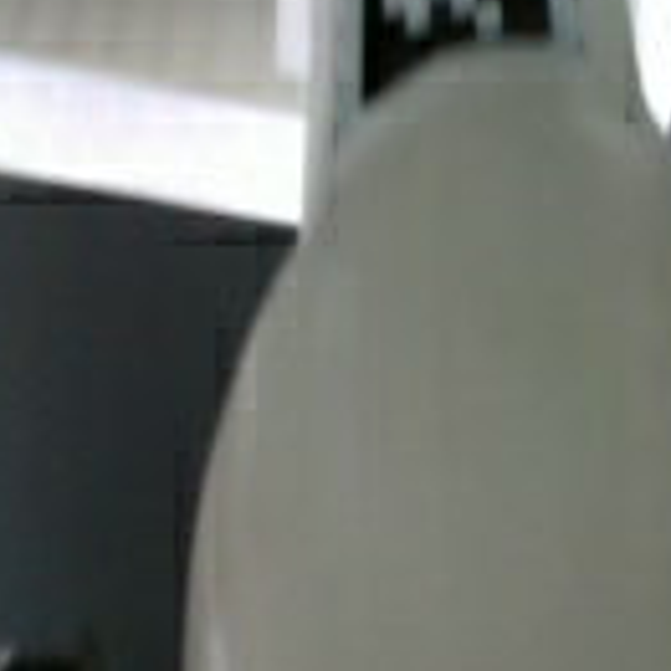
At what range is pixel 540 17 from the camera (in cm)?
8.0

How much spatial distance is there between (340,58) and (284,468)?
35 millimetres

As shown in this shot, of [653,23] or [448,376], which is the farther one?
[653,23]

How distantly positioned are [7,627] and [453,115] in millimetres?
313

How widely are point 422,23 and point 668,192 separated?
0.098ft

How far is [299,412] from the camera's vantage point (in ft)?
0.206

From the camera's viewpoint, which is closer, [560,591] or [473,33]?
[560,591]

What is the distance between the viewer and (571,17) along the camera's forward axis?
3.10 inches

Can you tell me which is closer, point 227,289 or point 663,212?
point 663,212

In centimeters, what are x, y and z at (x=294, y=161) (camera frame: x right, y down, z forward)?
(-1.0, -2.3, 19.0)

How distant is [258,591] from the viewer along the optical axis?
2.38 inches

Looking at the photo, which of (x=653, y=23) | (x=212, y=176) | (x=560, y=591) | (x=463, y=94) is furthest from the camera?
(x=212, y=176)

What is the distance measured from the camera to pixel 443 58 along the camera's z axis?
3.14 inches

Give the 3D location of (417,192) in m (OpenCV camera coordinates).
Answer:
(0.007, -0.007, 0.067)

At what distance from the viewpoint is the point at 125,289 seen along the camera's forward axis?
10.14 inches

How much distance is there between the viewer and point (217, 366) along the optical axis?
272 mm

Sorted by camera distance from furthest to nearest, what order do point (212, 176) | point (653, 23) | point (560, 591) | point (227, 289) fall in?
point (227, 289)
point (212, 176)
point (653, 23)
point (560, 591)

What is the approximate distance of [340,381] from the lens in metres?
0.061

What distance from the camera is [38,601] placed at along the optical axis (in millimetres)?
333

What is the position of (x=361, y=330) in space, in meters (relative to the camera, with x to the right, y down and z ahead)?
(0.002, 0.000, 0.062)

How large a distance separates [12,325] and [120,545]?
7.0cm

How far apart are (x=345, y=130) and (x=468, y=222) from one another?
2.3 centimetres

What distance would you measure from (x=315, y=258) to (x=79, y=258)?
197 millimetres
